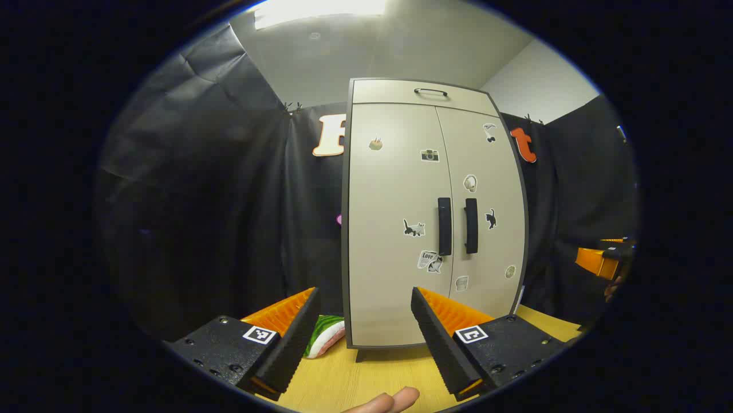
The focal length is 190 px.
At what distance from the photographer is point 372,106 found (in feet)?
1.504

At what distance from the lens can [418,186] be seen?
0.425m

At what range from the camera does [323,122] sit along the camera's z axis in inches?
34.35

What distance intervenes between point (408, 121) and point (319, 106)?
0.734 metres

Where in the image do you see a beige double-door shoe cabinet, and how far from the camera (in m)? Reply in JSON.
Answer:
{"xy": [395, 229], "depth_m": 0.416}

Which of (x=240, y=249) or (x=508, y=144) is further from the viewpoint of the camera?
(x=240, y=249)

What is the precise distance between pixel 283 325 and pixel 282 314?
0.014 m

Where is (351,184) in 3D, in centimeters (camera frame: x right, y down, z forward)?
(-3.4, -6.6, 43.0)

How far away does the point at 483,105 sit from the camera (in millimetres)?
446

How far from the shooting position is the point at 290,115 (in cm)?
90.1

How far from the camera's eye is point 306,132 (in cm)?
88.9

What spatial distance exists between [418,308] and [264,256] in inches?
30.50

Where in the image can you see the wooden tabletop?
[355, 378]

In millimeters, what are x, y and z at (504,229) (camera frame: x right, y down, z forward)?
(383, 63, 398)

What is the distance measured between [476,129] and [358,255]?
0.534m

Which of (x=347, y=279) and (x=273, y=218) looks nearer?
(x=347, y=279)

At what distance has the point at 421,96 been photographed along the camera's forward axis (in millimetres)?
458

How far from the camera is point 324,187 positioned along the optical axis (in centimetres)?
84.4
